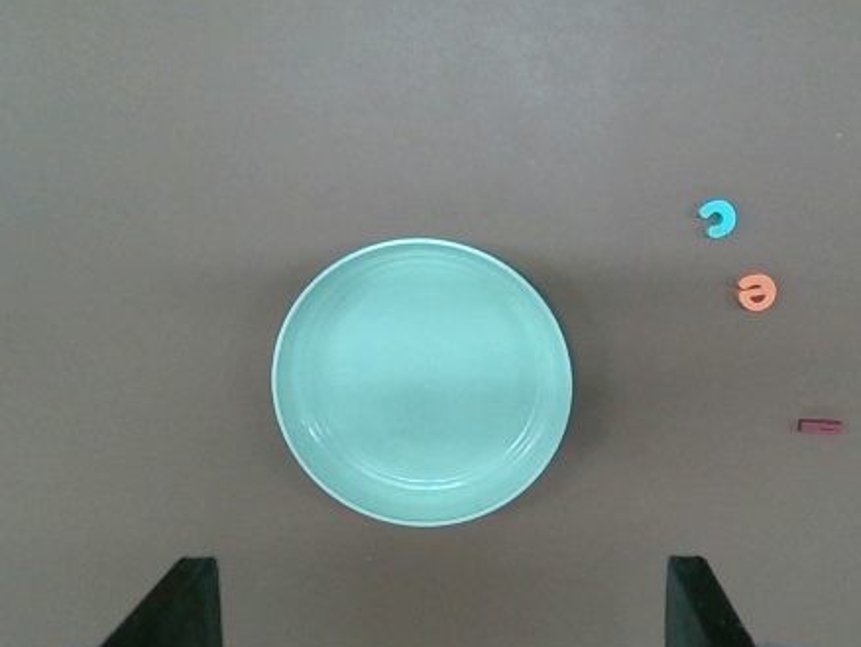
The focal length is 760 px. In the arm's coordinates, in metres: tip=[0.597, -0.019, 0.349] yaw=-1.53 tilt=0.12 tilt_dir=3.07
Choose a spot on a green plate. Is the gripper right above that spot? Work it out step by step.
Green plate: pixel (419, 356)
Where the gripper would land: (485, 271)
Gap right in the image ≈ -0.045 m
Gap up in the image ≈ -0.059 m
Image right, in the arm's axes = (cos(yaw), sin(yaw)) = (cos(-1.53), sin(-1.53)) = (0.041, -0.999)
Image up, in the arm's axes = (-sin(yaw), cos(yaw)) = (0.999, 0.041)
Move = gap right × image right + gap up × image up = -0.045 × (0.041, -0.999) + (-0.059) × (0.999, 0.041) = (-0.061, 0.043) m
New position = tip + move = (0.597, -0.019) + (-0.061, 0.043) = (0.536, 0.024) m
Distance to move = √((-0.061)² + 0.043²) = 0.075 m
Lined up (within 0.02 m)? 0.075 ≥ 0.02, so no
